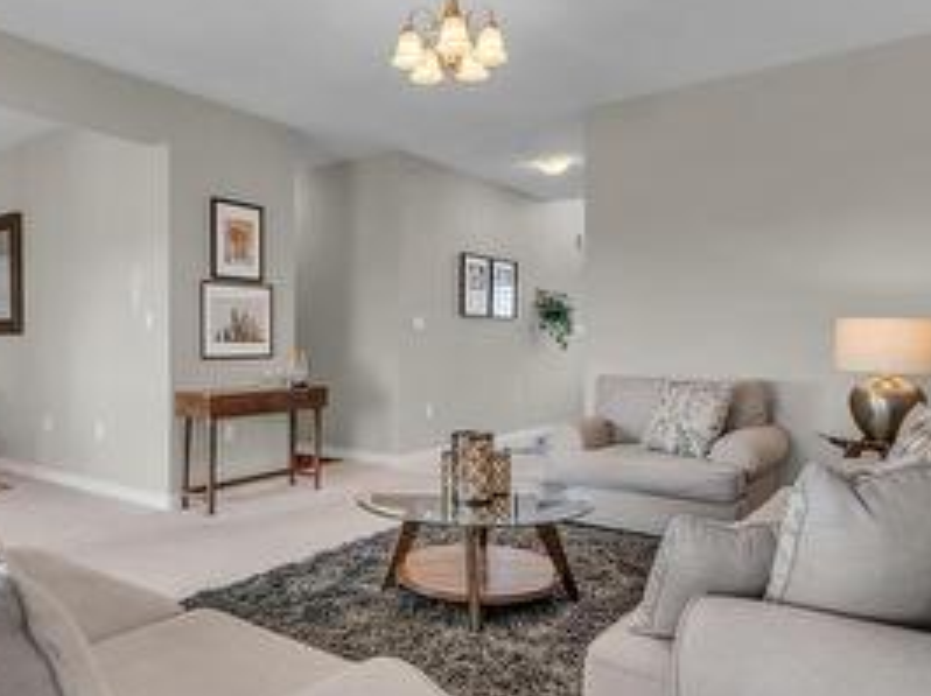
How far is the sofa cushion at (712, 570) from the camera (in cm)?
146.0
